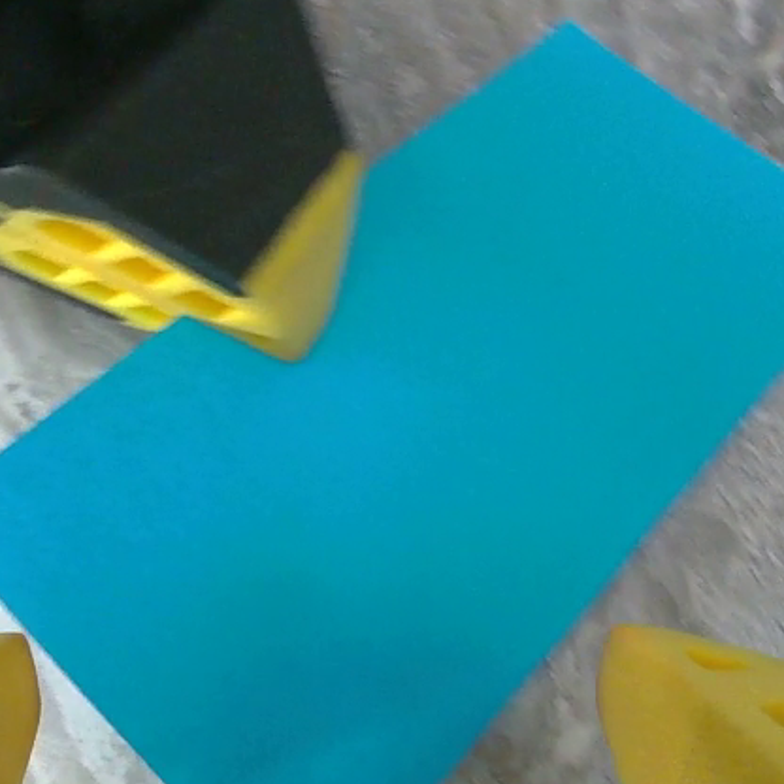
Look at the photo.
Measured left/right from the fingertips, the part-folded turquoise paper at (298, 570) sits 3 mm to the left.
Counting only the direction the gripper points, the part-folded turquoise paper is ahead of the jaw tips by 36 mm.
